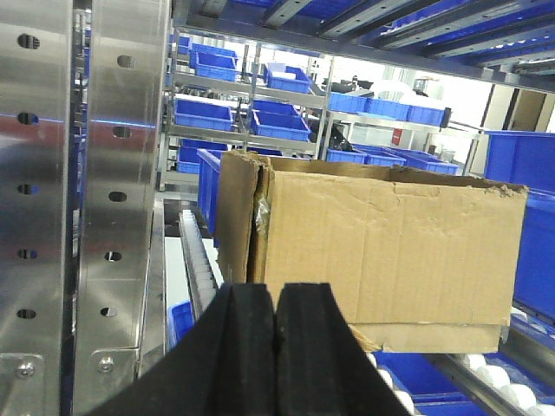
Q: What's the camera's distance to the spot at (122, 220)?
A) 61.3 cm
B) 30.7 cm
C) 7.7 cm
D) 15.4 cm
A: B
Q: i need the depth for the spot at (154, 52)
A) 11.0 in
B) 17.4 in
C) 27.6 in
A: A
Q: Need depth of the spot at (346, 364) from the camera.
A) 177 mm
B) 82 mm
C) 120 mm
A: B
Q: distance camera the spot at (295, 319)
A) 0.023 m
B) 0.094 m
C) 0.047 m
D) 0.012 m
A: B
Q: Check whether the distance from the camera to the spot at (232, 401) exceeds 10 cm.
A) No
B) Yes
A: A
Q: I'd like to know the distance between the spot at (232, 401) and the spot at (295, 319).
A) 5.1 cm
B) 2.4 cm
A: B
